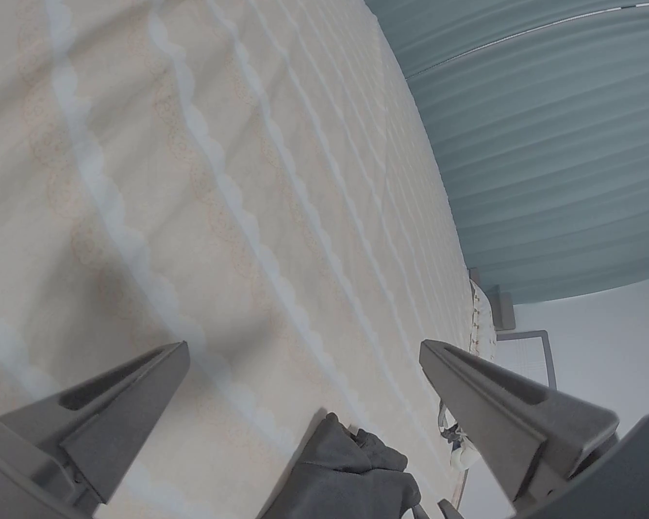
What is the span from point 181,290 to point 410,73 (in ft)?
5.202

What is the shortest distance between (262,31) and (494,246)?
1.796 metres

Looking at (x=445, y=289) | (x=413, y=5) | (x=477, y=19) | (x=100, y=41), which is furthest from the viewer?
(x=413, y=5)

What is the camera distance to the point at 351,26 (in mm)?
474

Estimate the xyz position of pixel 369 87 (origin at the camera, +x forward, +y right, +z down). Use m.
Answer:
(0.452, 0.101, -0.358)

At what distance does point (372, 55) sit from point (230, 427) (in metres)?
0.812

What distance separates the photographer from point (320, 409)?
21.4 cm

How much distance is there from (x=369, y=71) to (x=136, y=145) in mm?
576

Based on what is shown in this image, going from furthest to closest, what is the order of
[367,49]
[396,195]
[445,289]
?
1. [445,289]
2. [367,49]
3. [396,195]

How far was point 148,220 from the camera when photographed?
0.115 meters

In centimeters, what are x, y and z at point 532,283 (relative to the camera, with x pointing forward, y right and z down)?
(153.2, 148.1, 21.8)

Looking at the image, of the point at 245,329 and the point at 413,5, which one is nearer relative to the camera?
the point at 245,329

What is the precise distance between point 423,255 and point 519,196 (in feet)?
4.072

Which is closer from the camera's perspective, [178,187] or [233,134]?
[178,187]

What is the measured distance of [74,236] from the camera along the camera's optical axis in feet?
0.274

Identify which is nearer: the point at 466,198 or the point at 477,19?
the point at 477,19

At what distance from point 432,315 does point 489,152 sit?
120.7 cm

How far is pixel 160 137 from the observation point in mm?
120

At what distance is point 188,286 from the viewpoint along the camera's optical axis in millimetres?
133

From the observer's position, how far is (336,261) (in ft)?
0.857

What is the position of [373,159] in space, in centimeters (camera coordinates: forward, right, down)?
(38.9, 8.2, -16.2)

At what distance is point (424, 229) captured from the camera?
612 mm

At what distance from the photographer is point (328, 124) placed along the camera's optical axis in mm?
284
